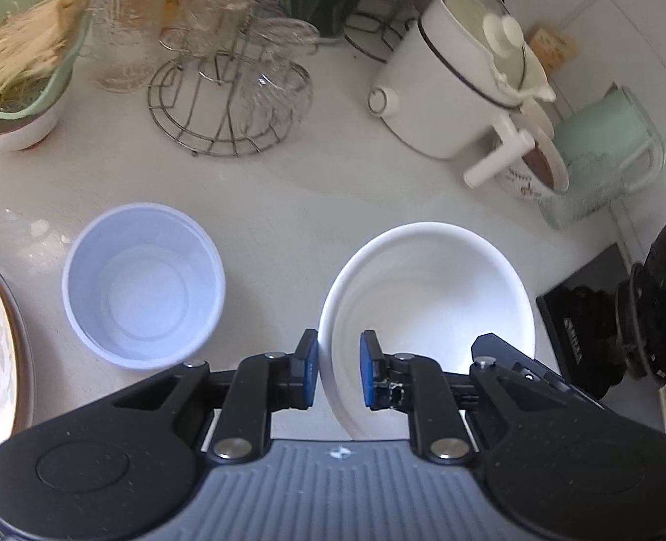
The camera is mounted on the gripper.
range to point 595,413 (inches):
2.4
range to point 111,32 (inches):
10.0
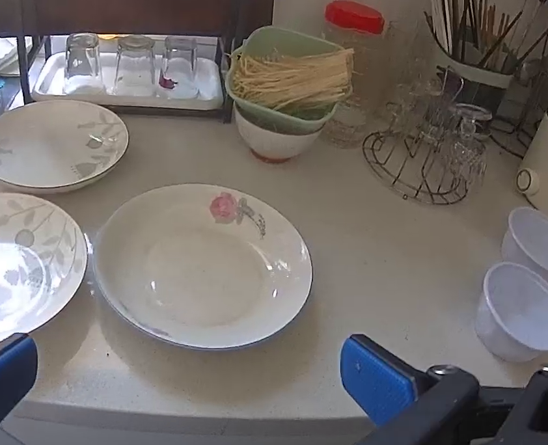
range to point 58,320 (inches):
15.6
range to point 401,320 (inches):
19.2
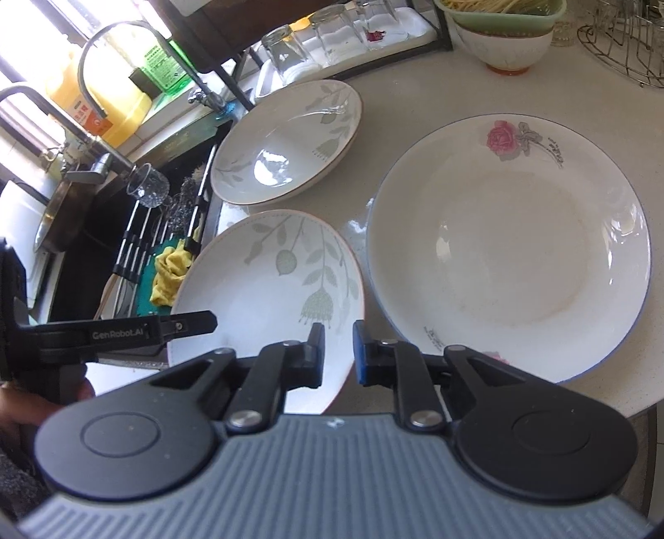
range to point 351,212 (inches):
10.5
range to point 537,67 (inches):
10.0
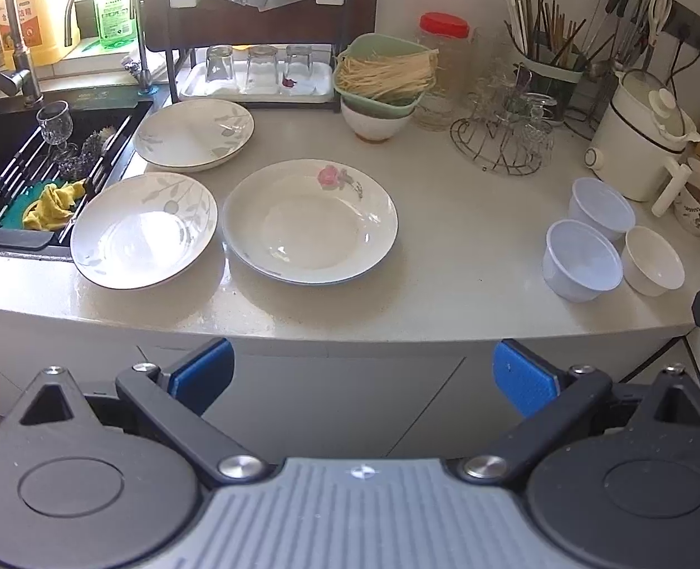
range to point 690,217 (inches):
23.2
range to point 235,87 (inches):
26.6
